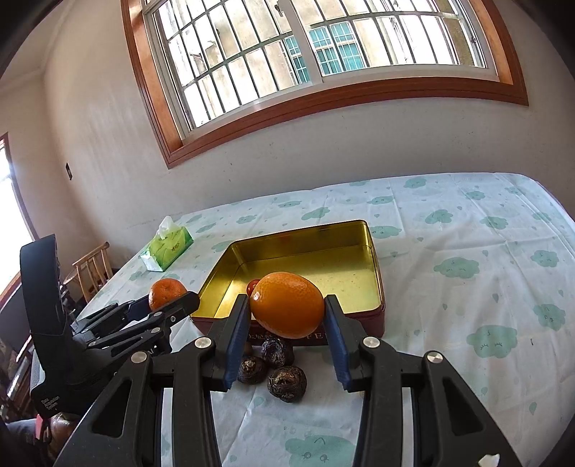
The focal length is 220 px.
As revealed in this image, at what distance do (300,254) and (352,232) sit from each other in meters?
0.098

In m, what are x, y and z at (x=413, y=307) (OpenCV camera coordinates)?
(0.148, 0.074, 0.220)

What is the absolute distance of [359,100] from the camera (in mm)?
533

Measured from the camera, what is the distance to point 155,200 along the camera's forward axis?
3.664ft

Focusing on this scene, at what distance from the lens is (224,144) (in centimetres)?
78.3

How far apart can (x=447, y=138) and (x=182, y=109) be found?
3.806 feet

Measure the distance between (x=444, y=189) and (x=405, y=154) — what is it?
22.8cm

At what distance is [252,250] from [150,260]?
0.312 m

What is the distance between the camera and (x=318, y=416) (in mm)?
156

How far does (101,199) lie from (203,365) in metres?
2.118

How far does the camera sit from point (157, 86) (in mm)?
736

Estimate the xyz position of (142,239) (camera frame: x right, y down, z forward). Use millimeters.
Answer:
(-1091, -40, 1423)

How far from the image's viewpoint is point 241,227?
1.858 feet

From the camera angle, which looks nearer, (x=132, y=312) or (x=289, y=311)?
(x=289, y=311)

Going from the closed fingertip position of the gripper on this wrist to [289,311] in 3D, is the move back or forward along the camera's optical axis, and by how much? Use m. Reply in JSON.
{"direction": "back", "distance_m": 0.024}

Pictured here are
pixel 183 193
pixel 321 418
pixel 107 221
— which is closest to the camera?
pixel 321 418

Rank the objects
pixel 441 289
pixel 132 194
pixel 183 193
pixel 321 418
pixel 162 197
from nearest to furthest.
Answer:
pixel 321 418 → pixel 441 289 → pixel 183 193 → pixel 162 197 → pixel 132 194

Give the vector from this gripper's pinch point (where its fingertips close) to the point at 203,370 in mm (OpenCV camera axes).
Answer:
(-31, 8, -64)

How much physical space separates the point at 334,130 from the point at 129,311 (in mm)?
698

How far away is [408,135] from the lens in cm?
54.6

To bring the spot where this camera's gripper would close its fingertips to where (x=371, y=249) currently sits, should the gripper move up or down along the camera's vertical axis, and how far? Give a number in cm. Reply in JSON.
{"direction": "up", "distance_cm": 3.0}

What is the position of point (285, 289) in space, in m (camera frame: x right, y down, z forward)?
(-0.001, 0.022, 0.110)

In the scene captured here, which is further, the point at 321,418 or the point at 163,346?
the point at 321,418

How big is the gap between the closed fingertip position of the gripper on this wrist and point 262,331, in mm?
117

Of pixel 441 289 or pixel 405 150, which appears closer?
pixel 441 289

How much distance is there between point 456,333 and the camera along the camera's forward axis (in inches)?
6.61

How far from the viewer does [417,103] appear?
0.474 metres
